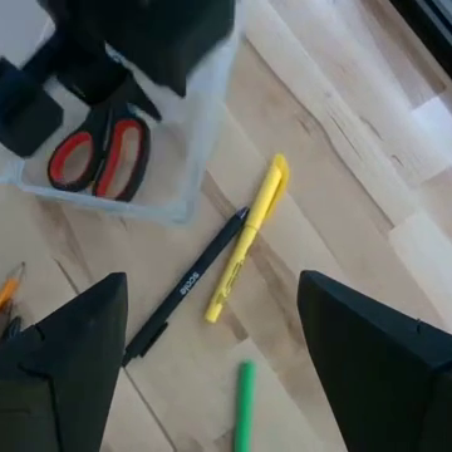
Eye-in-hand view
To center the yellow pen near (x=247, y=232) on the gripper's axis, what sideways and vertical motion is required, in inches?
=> You'd move 1.5 in to the right and 2.2 in down.
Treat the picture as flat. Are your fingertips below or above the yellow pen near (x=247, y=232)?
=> The fingertips appear below the yellow pen near (x=247, y=232) in the picture.
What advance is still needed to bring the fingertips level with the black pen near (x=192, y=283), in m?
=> About 0.166 m, forward only.
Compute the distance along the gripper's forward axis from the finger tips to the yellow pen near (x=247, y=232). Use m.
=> Around 0.187 m to go.
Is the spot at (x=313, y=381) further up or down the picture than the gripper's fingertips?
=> In the picture, the spot at (x=313, y=381) appears further down.
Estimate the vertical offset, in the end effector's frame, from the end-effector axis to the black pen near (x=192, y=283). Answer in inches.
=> In gripper coordinates, the vertical correction needed to align with the black pen near (x=192, y=283) is 3.4 in down.
